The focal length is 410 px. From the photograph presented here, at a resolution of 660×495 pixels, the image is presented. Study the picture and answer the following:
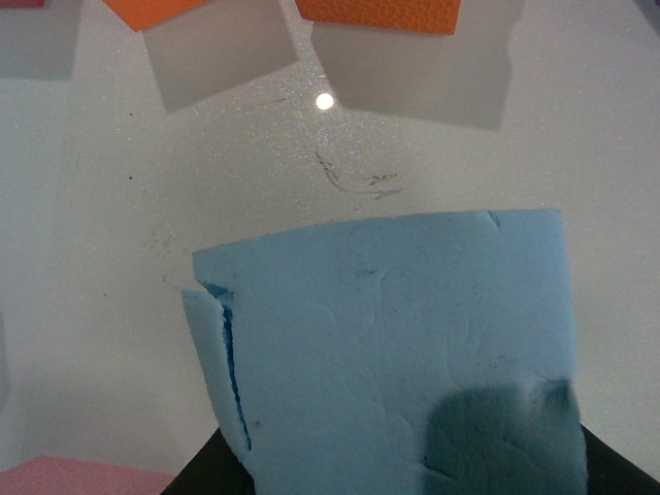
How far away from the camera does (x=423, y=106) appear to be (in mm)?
155

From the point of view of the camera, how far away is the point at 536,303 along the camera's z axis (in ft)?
0.203

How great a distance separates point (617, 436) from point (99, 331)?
19.7cm

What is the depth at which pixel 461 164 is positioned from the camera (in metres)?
0.150

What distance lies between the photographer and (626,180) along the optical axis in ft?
0.461

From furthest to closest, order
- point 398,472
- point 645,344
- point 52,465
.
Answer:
point 52,465 → point 645,344 → point 398,472

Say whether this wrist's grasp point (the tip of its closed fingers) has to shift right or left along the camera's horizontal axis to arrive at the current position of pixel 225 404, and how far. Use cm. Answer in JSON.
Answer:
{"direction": "left", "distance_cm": 2.5}

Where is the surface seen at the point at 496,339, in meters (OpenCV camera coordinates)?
(0.025, 0.013, 0.061)

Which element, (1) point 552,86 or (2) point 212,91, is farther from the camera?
(2) point 212,91

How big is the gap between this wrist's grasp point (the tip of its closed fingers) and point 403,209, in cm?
6.7

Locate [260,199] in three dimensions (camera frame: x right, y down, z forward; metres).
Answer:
(-0.028, -0.021, 0.163)

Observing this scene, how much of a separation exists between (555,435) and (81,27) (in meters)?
0.233

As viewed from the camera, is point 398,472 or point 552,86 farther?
point 552,86

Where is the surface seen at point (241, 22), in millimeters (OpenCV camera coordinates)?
(-37, -96, 171)

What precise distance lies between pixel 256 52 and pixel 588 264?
0.494 feet

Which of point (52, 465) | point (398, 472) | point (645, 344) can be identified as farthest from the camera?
point (52, 465)

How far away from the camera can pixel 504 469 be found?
0.060 metres

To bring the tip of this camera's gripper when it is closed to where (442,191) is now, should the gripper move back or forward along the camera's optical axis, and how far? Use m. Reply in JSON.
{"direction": "forward", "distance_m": 0.050}

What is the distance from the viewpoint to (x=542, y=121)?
14.7 cm

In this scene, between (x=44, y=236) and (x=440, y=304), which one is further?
(x=44, y=236)

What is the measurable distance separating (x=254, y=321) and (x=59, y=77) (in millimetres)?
188

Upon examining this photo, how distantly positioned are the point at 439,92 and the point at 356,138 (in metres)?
0.036

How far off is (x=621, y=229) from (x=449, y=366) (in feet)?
0.382

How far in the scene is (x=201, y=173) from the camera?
0.168 meters

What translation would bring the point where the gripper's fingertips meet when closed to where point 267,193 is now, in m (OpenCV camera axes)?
(-0.033, -0.046, 0.062)

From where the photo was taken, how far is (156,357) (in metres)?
0.164

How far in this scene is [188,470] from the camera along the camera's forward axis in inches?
2.49
